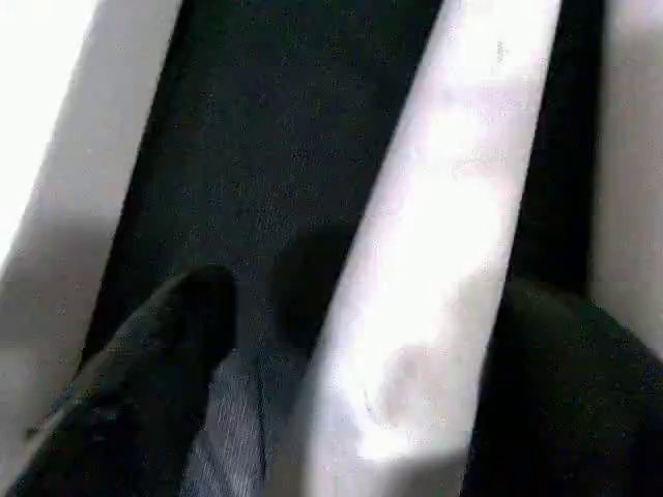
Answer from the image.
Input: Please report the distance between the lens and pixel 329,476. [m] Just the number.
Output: 0.074
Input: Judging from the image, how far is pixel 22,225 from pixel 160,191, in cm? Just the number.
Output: 5.4
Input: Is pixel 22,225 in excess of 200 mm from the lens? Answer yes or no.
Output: no
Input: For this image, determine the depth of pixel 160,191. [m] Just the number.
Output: 0.151
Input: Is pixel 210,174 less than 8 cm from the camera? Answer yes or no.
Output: no
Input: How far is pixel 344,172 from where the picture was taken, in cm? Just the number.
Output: 14.7
